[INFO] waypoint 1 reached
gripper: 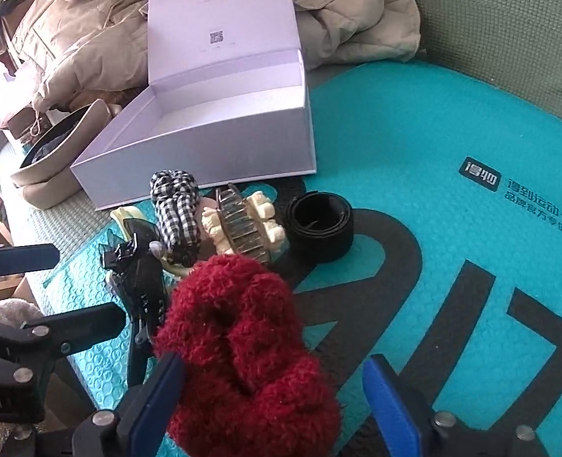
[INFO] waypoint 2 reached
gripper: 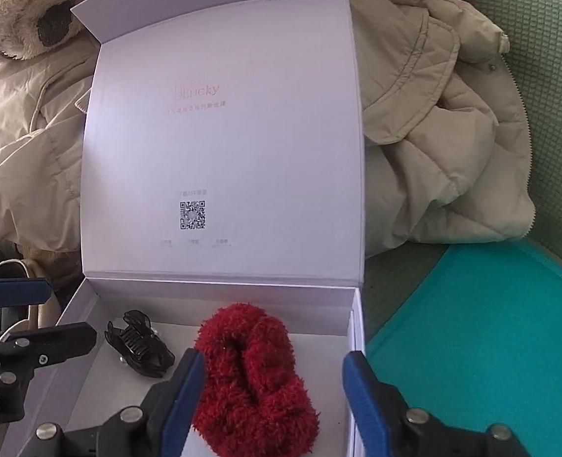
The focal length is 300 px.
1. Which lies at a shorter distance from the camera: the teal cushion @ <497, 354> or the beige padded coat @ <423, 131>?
the teal cushion
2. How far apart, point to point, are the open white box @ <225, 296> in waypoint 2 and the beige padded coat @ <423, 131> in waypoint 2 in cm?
Best guess: 22.7 cm.
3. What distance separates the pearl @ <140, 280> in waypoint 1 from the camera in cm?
It's about 15.0 cm away.
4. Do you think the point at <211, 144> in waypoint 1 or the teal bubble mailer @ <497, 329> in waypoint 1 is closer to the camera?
Should be the teal bubble mailer @ <497, 329> in waypoint 1.
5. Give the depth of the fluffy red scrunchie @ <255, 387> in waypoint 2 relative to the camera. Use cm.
Roughly 15.0 cm from the viewpoint.
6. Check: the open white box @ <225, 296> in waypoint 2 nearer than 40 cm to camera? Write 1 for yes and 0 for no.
1
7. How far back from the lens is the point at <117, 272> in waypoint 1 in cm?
Close to 15.7 cm.
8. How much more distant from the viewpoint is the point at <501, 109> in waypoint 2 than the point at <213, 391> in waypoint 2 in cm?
12.2 cm more distance.
